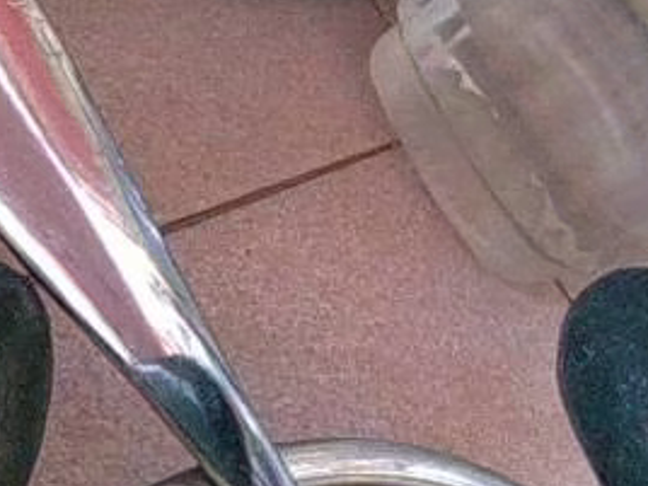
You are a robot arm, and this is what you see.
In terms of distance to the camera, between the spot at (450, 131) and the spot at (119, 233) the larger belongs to the spot at (450, 131).
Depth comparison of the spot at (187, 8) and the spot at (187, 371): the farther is the spot at (187, 8).
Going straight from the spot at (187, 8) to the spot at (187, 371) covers 125 millimetres.
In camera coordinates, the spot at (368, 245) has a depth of 208 millimetres.
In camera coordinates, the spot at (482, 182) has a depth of 224 millimetres.
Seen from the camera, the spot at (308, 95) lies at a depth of 216 millimetres.
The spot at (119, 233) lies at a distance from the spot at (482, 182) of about 143 millimetres.
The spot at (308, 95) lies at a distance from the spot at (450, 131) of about 34 millimetres.
